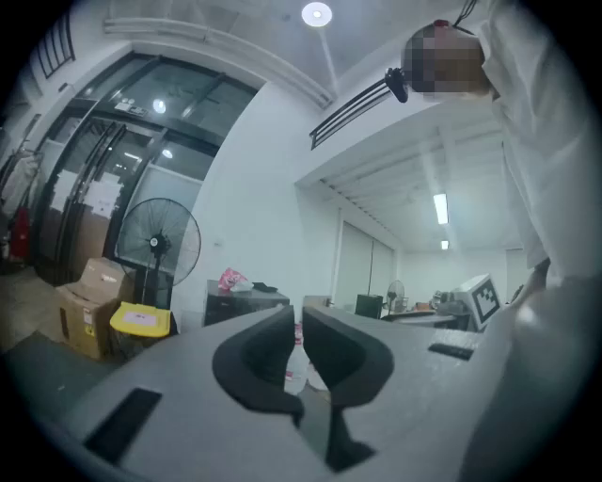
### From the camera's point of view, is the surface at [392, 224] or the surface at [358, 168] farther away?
surface at [392, 224]

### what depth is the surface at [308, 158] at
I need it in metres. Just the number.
2.00

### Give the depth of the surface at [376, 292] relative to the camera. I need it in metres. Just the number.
4.19

